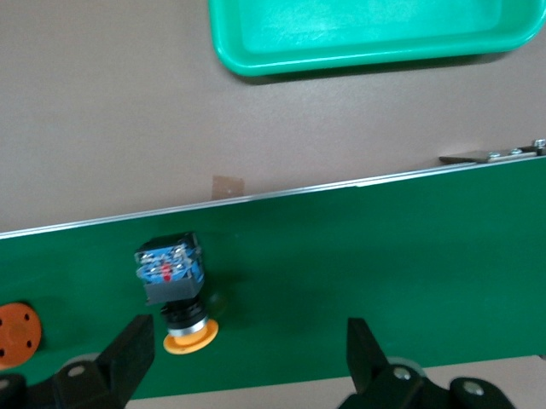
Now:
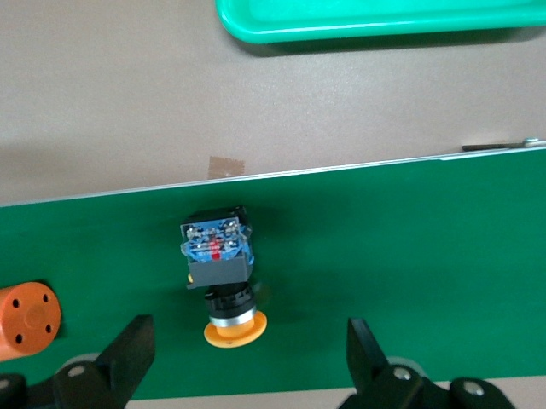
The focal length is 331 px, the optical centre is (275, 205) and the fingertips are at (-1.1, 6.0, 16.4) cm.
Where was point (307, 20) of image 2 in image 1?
[295, 51]
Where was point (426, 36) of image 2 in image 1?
[403, 61]
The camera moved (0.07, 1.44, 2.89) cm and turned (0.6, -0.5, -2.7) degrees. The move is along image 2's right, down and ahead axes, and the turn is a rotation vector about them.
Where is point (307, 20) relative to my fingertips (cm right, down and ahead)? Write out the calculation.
Same point in image 1: (295, 51)
Lens distortion: small
Without the rotation = (295, 51) rotated by (-0.6, 0.5, 2.7) degrees = (305, 56)
Shift in y = 56 − 20 = 36 px
Pixels from centre = 56 − 205 = -149 px
Depth = (focal length × move down − pixels from centre × move ahead) ÷ shift = (331 × 1.44 − (-149) × 2.89) ÷ 36 = (476.64 − (-430.61)) ÷ 36 = 907.25 ÷ 36 = 25.2 cm
Right of the camera ≈ 2.5 cm
Down from the camera ≈ -14.3 cm
Offset = (right, down, depth) − fingertips = (2.5, -14.3, 25.2) − (-1.1, 6.0, 16.4) = (3.6, -20.3, 8.8) cm
Between the fingers? no
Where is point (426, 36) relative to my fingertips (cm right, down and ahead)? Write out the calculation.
Same point in image 1: (403, 61)
Lens distortion: small
Without the rotation = (403, 61) rotated by (-0.6, 0.5, 2.7) degrees = (412, 71)
Shift in y = 71 − 36 = 35 px
Pixels from centre = 71 − 205 = -134 px
Depth = (focal length × move down − pixels from centre × move ahead) ÷ shift = (331 × 1.44 − (-134) × 2.89) ÷ 35 = (476.64 − (-387.26)) ÷ 35 = 863.9 ÷ 35 = 24.7 cm
Right of the camera ≈ 11.5 cm
Down from the camera ≈ -12.8 cm
Offset = (right, down, depth) − fingertips = (11.5, -12.8, 24.7) − (-1.1, 6.0, 16.4) = (12.6, -18.8, 8.3) cm
Between the fingers? no
